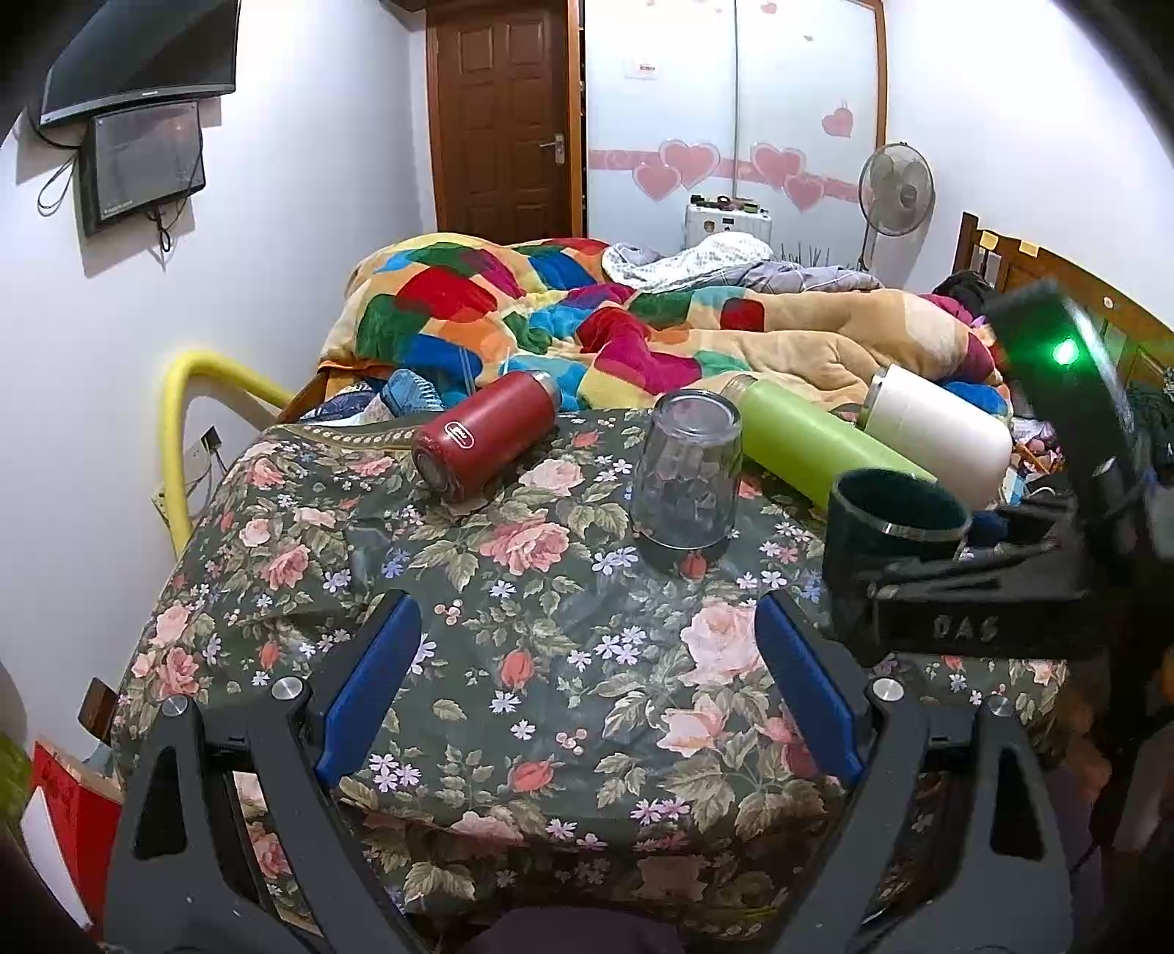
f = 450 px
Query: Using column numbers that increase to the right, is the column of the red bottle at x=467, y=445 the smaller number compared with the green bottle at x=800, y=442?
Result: yes
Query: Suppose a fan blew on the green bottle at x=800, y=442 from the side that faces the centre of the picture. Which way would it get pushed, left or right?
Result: right
